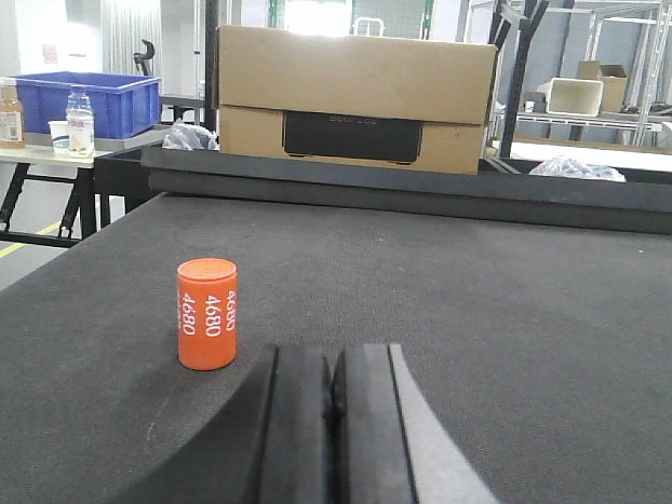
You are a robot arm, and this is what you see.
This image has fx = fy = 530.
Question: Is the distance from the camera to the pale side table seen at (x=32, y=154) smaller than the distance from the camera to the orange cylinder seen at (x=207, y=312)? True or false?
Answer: False.

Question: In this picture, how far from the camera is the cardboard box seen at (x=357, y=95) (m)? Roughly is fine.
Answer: 0.90

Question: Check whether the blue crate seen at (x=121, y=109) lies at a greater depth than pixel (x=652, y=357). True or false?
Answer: True.

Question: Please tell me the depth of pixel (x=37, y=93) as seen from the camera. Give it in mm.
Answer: 1459

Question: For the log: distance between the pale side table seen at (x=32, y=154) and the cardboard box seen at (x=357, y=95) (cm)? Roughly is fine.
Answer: 96

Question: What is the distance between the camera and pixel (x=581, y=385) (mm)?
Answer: 451

